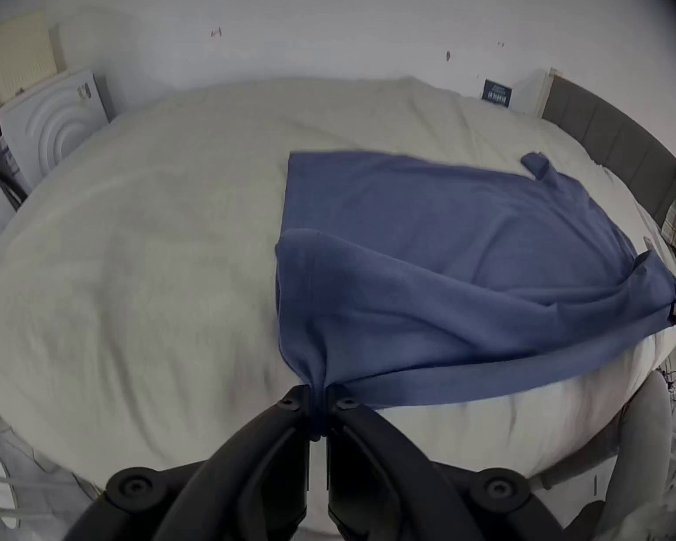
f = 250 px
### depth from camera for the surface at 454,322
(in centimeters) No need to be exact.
Close to 17 cm.

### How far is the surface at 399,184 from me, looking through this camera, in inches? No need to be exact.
11 in or so.

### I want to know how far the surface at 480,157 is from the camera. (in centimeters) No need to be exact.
Roughly 38 cm from the viewpoint.

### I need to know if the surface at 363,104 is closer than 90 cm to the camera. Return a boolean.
True

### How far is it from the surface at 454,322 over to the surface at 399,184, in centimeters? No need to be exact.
The distance is about 18 cm.

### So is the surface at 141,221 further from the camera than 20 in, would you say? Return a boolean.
False

